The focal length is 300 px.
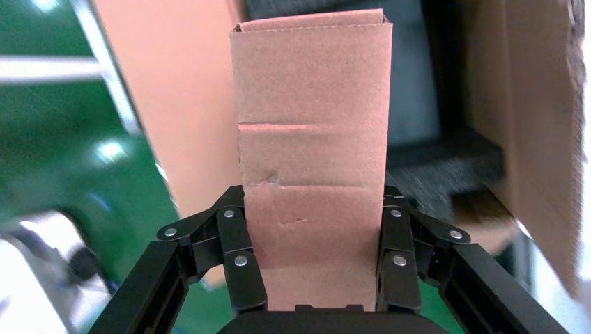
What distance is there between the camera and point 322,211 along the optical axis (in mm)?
124

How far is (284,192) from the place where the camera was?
0.403 feet

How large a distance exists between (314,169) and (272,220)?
29 millimetres

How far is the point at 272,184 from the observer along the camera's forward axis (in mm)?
122

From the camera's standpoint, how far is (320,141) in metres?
0.115

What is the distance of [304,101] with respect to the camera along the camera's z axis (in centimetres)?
11.1

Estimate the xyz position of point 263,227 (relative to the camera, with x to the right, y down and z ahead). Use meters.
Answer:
(-0.014, 0.024, 0.129)

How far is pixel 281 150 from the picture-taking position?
0.385 feet

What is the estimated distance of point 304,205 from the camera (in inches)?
4.89

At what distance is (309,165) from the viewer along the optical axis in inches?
4.67

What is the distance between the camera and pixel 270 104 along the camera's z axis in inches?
4.41

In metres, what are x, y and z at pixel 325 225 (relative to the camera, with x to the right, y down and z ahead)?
(0.012, 0.023, 0.126)

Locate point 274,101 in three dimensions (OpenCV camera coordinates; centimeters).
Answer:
(-0.8, -2.6, 11.1)

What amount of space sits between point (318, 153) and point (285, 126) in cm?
1.6
